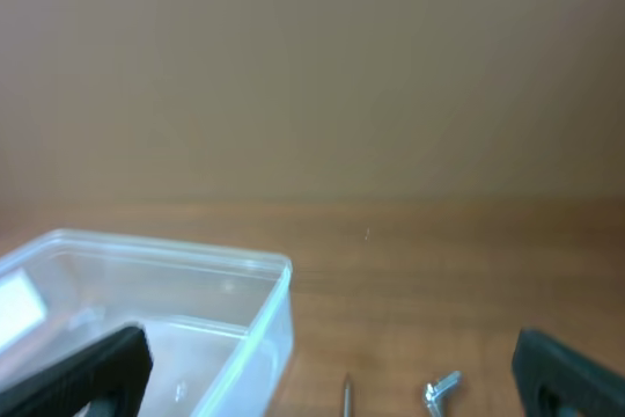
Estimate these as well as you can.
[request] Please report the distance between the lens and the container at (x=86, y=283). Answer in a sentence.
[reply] The container at (x=86, y=283) lies at roughly 423 mm from the camera.
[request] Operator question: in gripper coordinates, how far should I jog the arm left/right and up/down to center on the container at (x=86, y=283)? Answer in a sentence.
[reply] In the gripper's frame, pointing the fingers straight at the container at (x=86, y=283) calls for a shift of 283 mm to the left and 183 mm down.
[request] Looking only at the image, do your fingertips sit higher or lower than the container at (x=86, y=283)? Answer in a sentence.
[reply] In the image, the fingertips appear lower than the container at (x=86, y=283).
